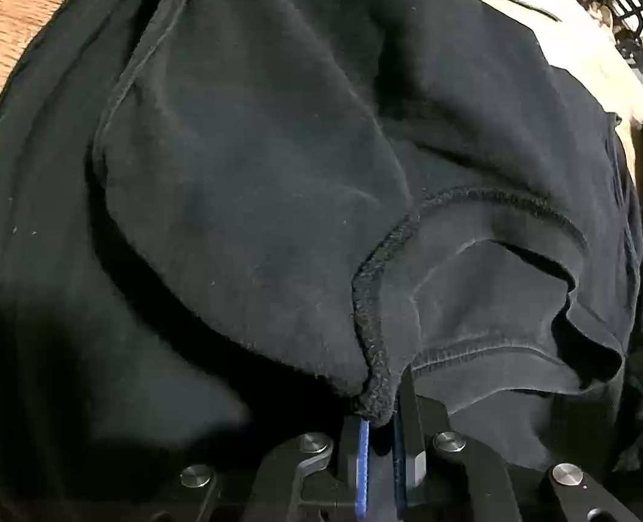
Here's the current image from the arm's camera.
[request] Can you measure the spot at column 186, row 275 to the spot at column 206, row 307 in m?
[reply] approx. 0.01 m
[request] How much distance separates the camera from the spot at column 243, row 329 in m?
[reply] approx. 0.11 m
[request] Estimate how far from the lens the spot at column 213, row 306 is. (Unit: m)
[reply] approx. 0.11 m
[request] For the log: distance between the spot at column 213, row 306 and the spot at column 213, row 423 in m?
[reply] approx. 0.04 m
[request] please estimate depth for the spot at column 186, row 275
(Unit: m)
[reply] approx. 0.11 m
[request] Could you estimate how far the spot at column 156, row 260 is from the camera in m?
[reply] approx. 0.11 m
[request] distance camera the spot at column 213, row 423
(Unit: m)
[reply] approx. 0.11 m
